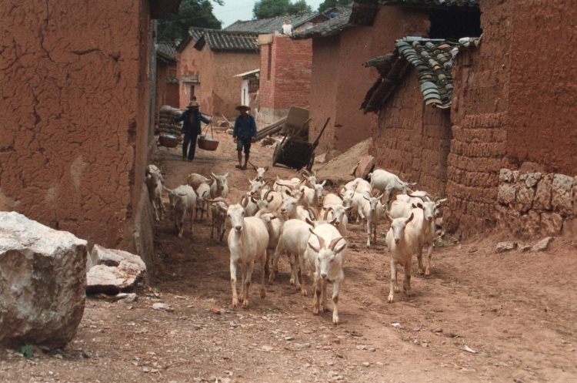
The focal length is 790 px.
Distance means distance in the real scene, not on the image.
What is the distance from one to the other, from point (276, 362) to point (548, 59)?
5.86 metres

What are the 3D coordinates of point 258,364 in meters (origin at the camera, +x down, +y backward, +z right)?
(1.40, -6.45, -0.24)

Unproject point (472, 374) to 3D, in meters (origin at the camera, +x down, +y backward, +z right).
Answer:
(1.49, -6.50, 1.51)

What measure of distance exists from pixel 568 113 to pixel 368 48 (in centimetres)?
1276

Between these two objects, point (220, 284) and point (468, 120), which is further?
point (468, 120)

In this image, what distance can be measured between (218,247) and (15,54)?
488 centimetres

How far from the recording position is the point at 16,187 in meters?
8.80

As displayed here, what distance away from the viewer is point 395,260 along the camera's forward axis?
9461 mm

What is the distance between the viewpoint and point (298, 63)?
115 ft

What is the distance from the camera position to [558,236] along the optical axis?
10.1 m

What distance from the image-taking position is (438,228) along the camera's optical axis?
538 inches

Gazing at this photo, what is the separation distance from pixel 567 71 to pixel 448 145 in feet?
14.2

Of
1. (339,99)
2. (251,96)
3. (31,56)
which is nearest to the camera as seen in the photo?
(31,56)

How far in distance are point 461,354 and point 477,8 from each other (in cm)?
1352

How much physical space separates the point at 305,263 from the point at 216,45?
3400 cm

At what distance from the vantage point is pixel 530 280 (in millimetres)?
9617

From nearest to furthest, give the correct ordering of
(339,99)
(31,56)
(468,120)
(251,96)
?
(31,56) < (468,120) < (339,99) < (251,96)

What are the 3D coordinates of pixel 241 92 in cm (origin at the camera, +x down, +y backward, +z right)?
(-543, -4344, -259)

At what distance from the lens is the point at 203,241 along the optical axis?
1295cm

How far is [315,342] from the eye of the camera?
7.34 meters

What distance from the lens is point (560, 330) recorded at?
307 inches

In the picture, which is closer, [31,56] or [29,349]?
[29,349]

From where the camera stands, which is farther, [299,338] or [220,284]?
[220,284]
